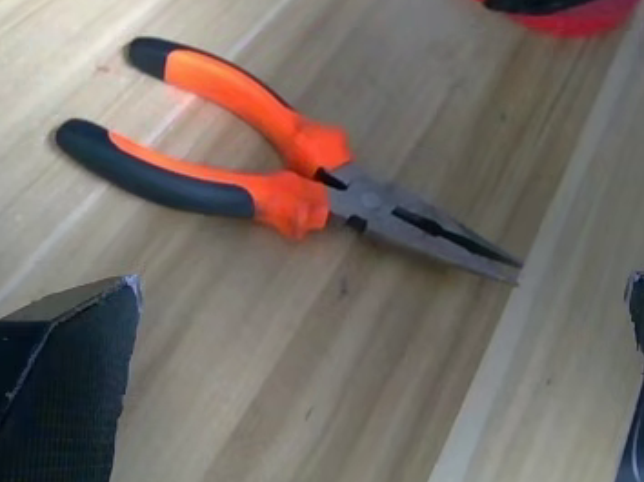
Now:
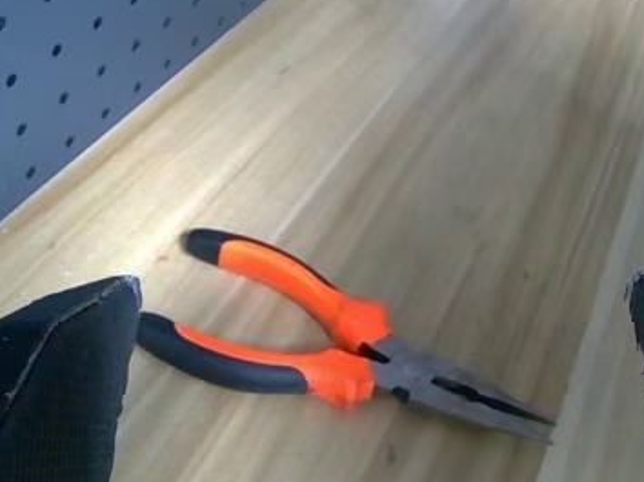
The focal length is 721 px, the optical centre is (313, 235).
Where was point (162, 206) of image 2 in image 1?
[105, 13]
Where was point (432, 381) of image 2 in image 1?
[392, 212]
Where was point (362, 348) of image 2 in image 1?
[319, 173]
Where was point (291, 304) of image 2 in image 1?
[245, 125]
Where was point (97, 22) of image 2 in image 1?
out of view
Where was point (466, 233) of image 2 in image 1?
[443, 68]
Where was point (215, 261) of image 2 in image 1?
[161, 75]
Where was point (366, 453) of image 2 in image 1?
[316, 284]
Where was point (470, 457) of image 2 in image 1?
[428, 295]
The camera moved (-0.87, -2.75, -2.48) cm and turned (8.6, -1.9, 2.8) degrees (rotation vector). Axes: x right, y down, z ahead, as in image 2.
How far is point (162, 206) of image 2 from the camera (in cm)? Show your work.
Same point in image 1: (105, 13)
Lens distortion: small
With the camera's turn undone = (105, 13) rotated by (-8.6, 1.9, -2.8) degrees = (129, 138)
Parallax in y = 138 − 206 = -68 px
Pixels from centre = 138 − 235 = -97 px
Depth = (focal length × move down − pixels from centre × move ahead) / parallax = (721 × (-2.75) − (-97) × (-2.48)) / (-68) = (-1982.75 − 240.56) / (-68) = -2223.31 / (-68) = 32.7 cm
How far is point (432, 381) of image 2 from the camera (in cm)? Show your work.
Same point in image 1: (392, 212)
Lens distortion: small
With the camera's turn undone = (392, 212) rotated by (-8.6, 1.9, -2.8) degrees = (418, 316)
Parallax in y = 316 − 381 = -65 px
Pixels from centre = 316 − 235 = 81 px
Depth = (focal length × move down − pixels from centre × move ahead) / parallax = (721 × (-2.75) − 81 × (-2.48)) / (-65) = (-1982.75 − (-200.88)) / (-65) = -1781.87 / (-65) = 27.4 cm
